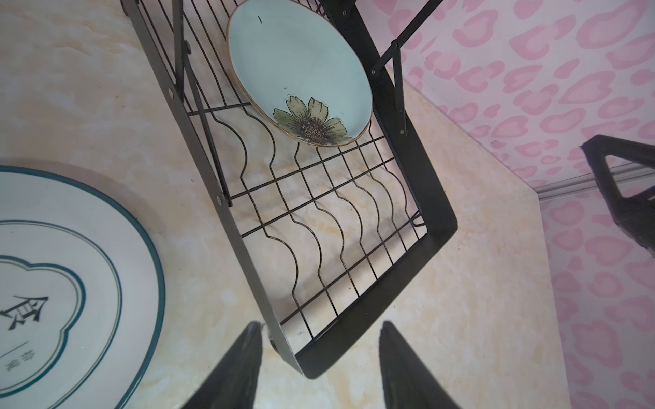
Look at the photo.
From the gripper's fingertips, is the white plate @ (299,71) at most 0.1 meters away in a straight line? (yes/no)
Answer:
No
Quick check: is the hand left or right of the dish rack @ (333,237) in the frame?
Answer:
left
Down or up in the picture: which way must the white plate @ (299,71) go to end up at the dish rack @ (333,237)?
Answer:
down
